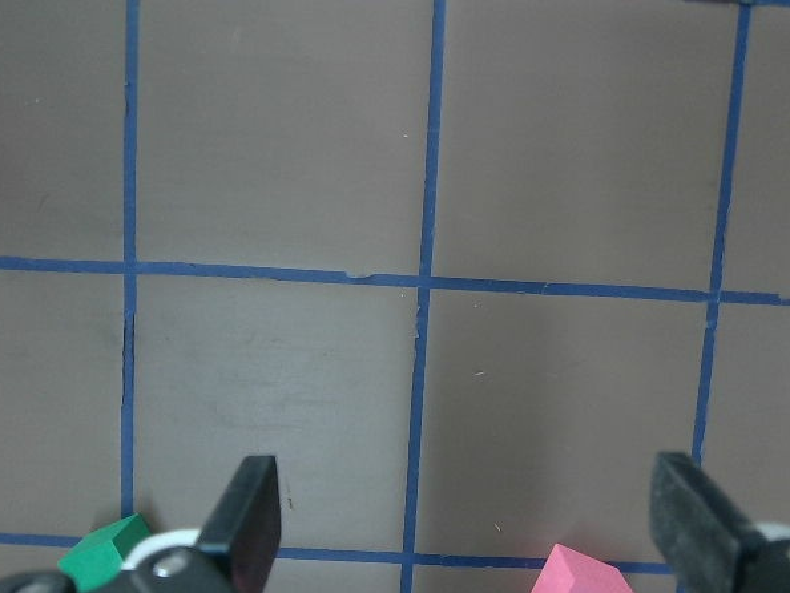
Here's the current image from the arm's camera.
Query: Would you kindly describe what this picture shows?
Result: A grey surface marked with a grid of blue lines is seen from above, with a green block at the lower left, a pink block at the lower right, and dark gripper fingers at the bottom edge.
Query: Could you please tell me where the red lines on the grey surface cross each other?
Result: The lines on the grey surface are actually blue rather than red, and they cross at several places to form a grid.
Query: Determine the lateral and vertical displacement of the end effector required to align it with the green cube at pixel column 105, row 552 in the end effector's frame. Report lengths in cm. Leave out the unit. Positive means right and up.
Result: (-25.4, -20.0)
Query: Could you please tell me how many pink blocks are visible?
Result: Just one
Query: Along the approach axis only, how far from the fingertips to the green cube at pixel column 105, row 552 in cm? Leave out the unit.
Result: 26.8
